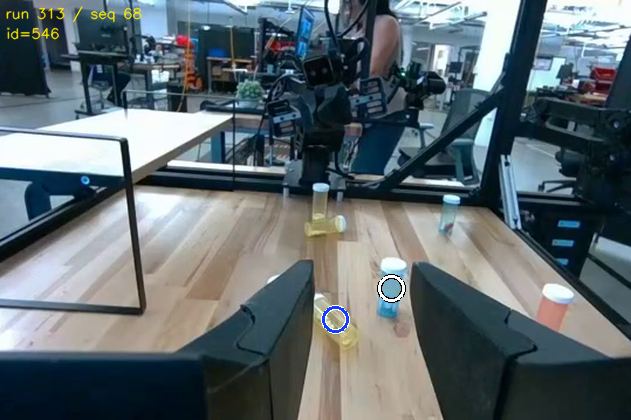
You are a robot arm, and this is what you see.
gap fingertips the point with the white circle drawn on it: 293 millimetres
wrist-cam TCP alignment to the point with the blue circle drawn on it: 11 millimetres left and 177 millimetres down
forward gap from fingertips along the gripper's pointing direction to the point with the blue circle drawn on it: 230 millimetres
